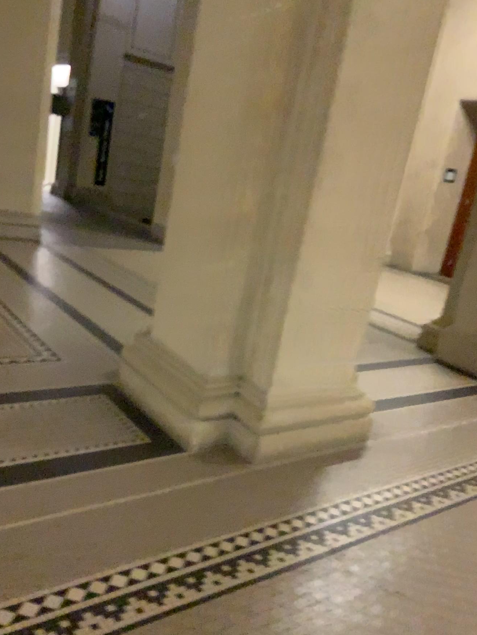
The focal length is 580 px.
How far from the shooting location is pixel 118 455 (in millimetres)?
2259

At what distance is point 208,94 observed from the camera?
94.0 inches

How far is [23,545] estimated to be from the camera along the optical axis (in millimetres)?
1668

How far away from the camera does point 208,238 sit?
2.42 meters

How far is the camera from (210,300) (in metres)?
2.43

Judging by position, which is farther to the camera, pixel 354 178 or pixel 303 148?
pixel 354 178

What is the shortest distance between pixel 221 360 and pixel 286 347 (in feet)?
0.93

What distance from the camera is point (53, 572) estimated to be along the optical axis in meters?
1.59

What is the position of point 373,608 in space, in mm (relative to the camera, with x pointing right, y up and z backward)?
(391, -839, -1694)

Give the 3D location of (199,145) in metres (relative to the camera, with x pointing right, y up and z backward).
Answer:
(-0.16, 0.72, -2.46)

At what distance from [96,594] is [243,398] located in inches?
42.9

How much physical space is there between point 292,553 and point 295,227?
119cm

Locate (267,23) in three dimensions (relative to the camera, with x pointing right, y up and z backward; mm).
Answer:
(109, 1092, -2166)

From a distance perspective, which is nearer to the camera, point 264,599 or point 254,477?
point 264,599

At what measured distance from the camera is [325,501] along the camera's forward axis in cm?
220

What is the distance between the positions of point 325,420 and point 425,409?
1.05 meters

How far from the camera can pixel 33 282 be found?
4553 millimetres

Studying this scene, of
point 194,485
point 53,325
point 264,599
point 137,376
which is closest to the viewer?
point 264,599

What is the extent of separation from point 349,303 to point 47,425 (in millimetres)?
1393

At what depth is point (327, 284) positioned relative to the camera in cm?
248

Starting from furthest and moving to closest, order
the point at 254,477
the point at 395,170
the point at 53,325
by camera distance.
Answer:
the point at 53,325 > the point at 395,170 > the point at 254,477

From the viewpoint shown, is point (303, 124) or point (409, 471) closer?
point (303, 124)

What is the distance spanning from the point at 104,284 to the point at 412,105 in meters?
3.10
